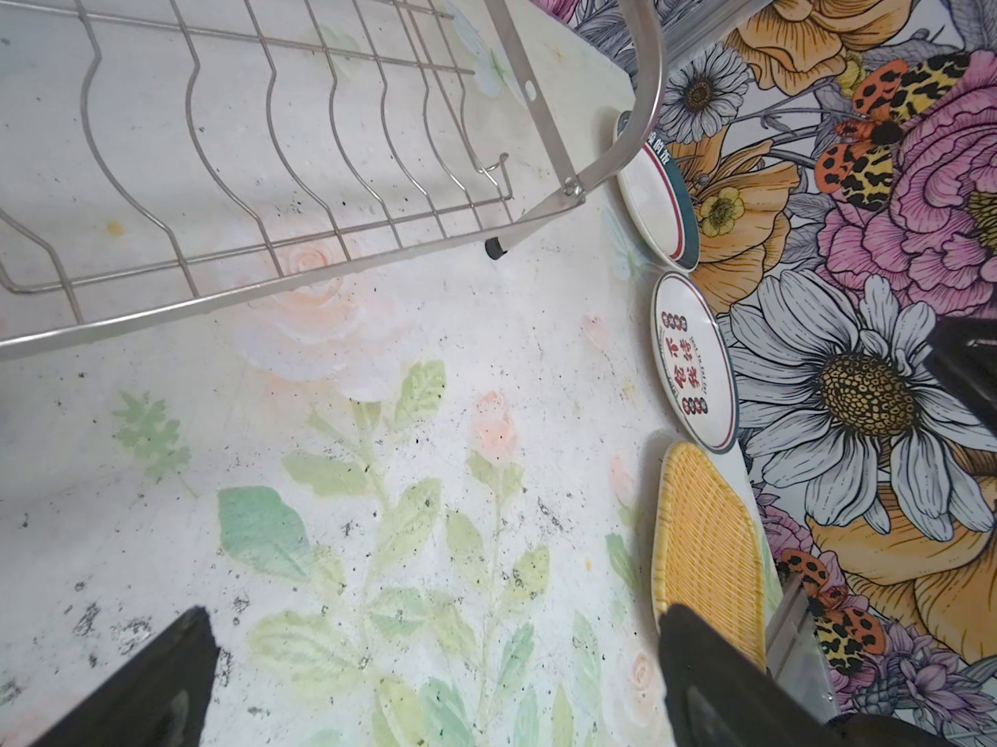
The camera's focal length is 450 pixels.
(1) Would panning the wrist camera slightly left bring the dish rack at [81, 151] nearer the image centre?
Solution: Yes.
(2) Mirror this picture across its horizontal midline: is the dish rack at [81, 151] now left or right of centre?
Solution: Left.
